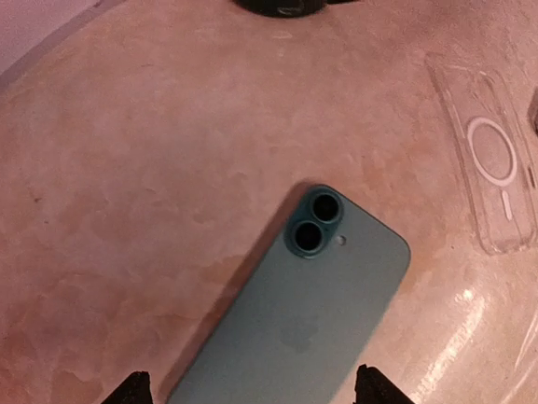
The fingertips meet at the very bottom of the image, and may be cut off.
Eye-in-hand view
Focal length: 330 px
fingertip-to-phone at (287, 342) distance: 6.7 centimetres.
